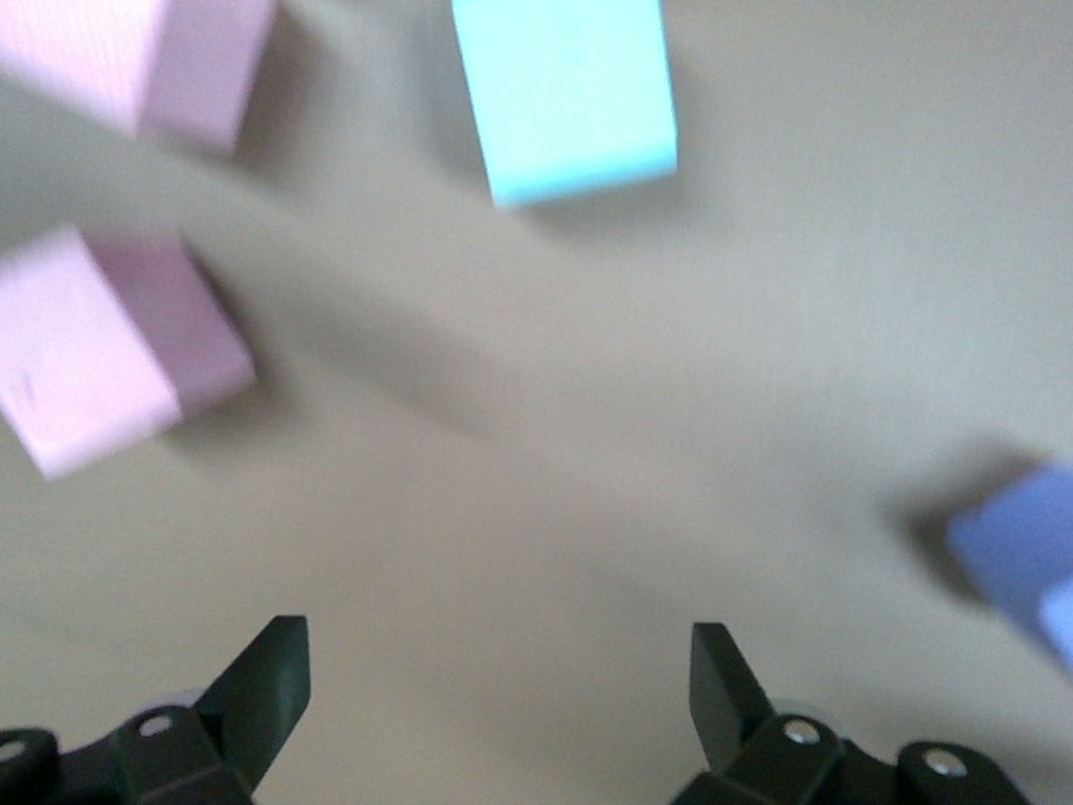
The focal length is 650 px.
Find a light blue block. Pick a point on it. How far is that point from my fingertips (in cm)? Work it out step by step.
Where the fingertips would meet: pixel (501, 655), depth: about 16.4 cm
Light blue block: pixel (567, 76), depth: about 18.8 cm
Forward = object depth - fingertip depth = 18.8 - 16.4 = 2.4 cm
Right of the fingertips: about 1.8 cm
Down from the fingertips: about -15.9 cm
Distance = sqrt(forward^2 + right^2 + down^2) = sqrt(2.4^2 + 1.8^2 + (-15.9)^2) = 16.2 cm
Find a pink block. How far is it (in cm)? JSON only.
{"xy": [121, 344], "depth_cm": 21.8}
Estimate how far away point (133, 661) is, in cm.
32.4
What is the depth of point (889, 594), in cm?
30.8
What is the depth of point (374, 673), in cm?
32.4
